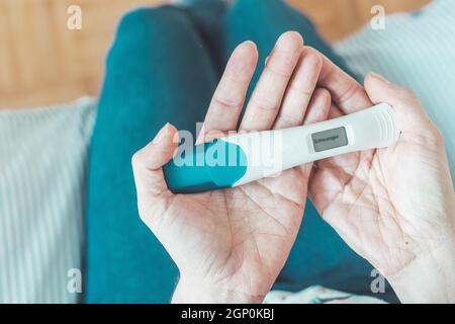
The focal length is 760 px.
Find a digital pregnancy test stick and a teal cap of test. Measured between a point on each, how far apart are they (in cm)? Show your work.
Digital pregnancy test stick: at (278, 150), depth ≈ 45.6 cm
Teal cap of test: at (205, 167), depth ≈ 45.0 cm
Gap across the image ≈ 4.5 cm
Depth gap = 45.6 − 45.0 = 0.6 cm
Total distance = √(gap across the image² + depth gap²) = √(4.5² + 0.6²) = 4.5 cm
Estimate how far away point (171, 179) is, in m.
0.448
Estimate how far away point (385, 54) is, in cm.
63.3
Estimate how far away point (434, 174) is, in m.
0.464
